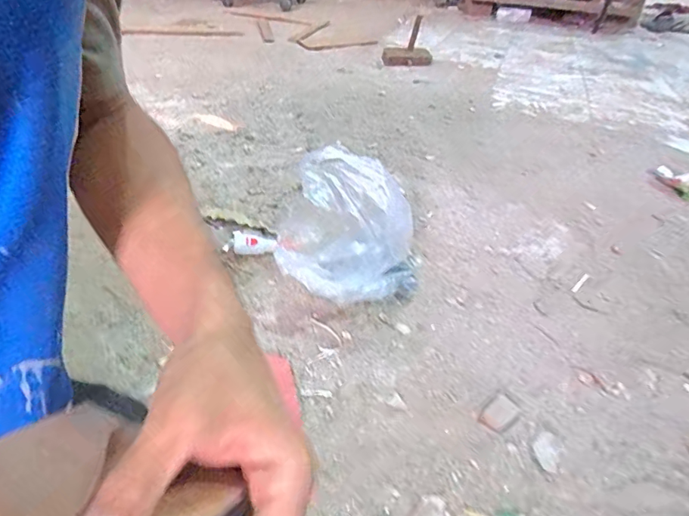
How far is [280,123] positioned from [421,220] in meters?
0.548

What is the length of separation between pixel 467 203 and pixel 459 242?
0.519 feet

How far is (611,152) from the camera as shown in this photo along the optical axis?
137.3cm

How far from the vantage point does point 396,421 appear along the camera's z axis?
18.91 inches

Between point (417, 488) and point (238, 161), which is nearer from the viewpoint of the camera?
point (417, 488)

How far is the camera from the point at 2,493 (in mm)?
188

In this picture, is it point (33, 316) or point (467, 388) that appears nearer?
point (33, 316)

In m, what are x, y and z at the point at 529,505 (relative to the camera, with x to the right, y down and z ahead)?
(0.157, 0.212, 0.421)

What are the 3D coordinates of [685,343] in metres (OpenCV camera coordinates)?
(0.439, 0.111, 0.653)

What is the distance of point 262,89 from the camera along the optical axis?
1452 mm

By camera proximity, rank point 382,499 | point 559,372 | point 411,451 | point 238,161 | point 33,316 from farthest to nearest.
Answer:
point 238,161, point 559,372, point 411,451, point 382,499, point 33,316

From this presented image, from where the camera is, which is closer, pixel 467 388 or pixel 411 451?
pixel 411 451

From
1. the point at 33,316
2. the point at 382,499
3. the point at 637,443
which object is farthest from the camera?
the point at 637,443

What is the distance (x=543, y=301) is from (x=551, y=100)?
1408 mm

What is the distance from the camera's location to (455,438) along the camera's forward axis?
0.473 m

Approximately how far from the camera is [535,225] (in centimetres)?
90.2

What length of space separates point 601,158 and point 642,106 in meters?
0.790

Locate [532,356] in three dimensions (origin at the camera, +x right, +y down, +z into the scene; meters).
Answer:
(0.224, 0.119, 0.592)

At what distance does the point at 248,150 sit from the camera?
1.049 metres

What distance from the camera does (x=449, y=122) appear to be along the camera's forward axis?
1.414 meters

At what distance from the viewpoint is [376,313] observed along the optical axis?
62.8cm

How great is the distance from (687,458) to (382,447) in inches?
11.75

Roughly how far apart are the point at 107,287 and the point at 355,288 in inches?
12.51
